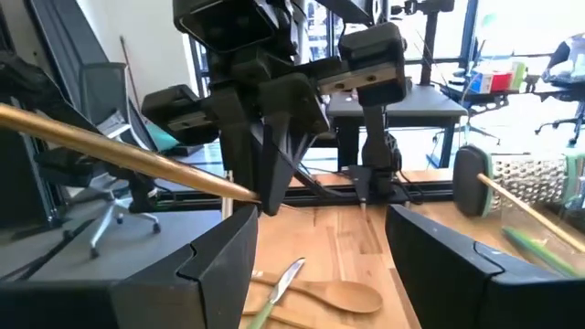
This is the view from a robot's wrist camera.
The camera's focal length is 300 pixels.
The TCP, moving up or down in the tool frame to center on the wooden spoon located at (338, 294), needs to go 31.2 centimeters down.
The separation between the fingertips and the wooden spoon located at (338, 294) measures 42.3 centimeters.
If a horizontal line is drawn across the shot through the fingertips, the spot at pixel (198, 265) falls below it.
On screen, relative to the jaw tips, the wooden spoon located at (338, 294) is lower.
